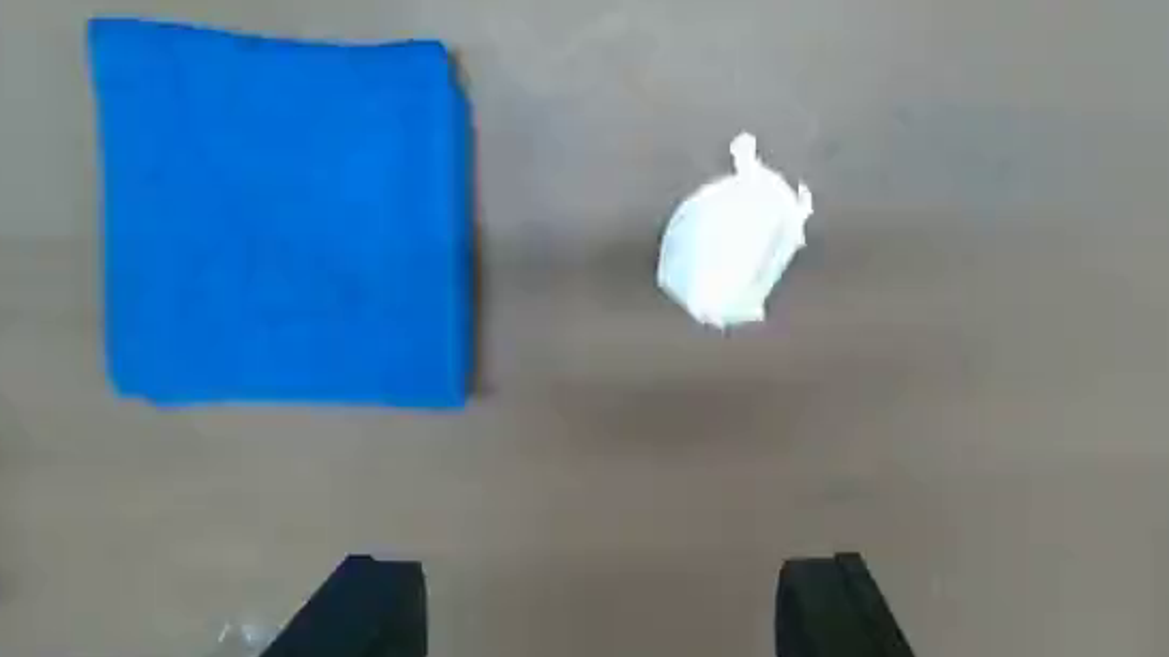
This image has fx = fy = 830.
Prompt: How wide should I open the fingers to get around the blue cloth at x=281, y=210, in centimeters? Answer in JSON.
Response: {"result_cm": 17.6}

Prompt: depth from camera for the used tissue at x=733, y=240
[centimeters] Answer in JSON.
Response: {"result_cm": 40.5}

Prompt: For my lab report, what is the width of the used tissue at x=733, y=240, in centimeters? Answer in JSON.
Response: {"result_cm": 8.0}

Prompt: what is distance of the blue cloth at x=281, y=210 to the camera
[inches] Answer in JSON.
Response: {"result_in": 15.7}

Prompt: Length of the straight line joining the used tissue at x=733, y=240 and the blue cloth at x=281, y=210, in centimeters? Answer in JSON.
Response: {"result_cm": 21.9}

